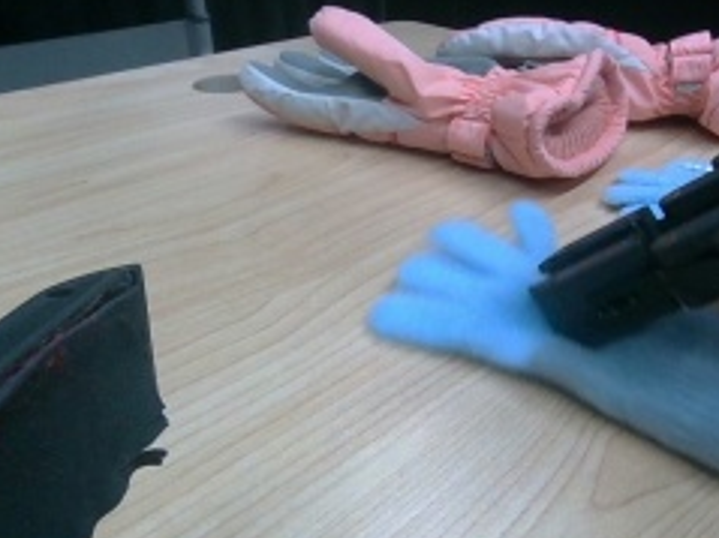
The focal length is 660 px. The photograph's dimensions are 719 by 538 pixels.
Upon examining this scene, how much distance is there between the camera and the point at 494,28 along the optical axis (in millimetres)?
377

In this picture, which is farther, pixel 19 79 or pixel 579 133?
pixel 19 79

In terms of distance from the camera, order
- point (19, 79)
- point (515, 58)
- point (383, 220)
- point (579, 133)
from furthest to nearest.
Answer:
point (19, 79) → point (515, 58) → point (579, 133) → point (383, 220)

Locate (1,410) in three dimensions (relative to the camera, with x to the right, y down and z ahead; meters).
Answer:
(-0.034, 0.014, 0.066)

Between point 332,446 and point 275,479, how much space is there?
0.018 metres

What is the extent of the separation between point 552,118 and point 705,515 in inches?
7.37

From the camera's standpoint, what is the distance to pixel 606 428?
0.177 meters

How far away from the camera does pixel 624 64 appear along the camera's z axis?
14.08 inches

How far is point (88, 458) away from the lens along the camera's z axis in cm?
7.9

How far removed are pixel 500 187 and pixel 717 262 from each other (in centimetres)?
16.1

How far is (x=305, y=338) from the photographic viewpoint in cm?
21.9

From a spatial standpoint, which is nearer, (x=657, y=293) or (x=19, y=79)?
(x=657, y=293)

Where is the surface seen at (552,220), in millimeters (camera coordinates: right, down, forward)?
(85, -21, 281)

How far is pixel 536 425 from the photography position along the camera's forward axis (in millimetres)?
180

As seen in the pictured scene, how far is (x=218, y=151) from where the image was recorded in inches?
14.43

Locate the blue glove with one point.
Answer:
(467,296)

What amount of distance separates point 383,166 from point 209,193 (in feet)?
0.290

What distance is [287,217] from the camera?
0.295 metres
